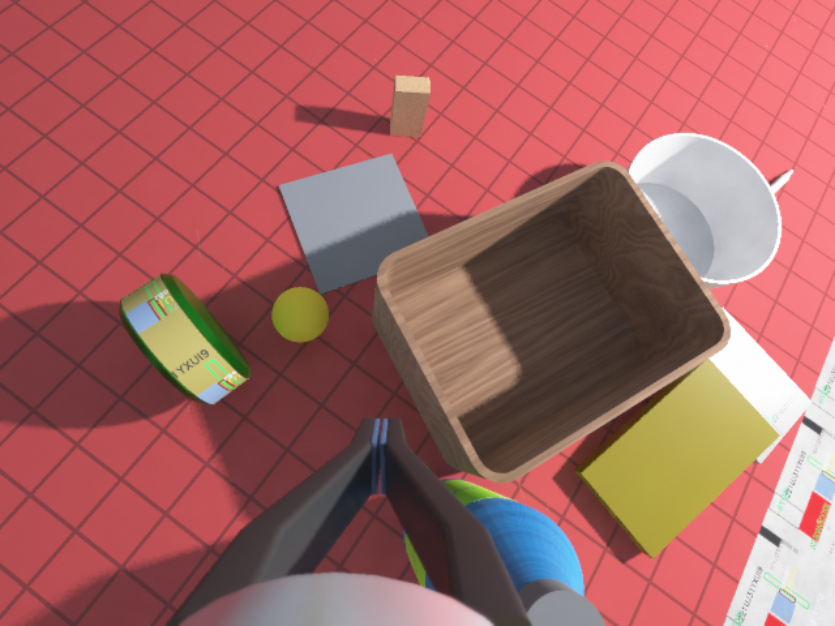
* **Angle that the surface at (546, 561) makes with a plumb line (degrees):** 31°
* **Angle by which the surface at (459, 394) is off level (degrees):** 0°
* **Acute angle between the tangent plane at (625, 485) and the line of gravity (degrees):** 82°
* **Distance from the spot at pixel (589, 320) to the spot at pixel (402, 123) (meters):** 0.228 m
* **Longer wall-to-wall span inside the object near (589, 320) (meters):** 0.184 m
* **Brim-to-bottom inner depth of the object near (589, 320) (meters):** 0.085 m
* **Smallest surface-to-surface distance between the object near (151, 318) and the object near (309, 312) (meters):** 0.029 m
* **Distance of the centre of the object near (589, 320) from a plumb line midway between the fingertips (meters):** 0.140 m
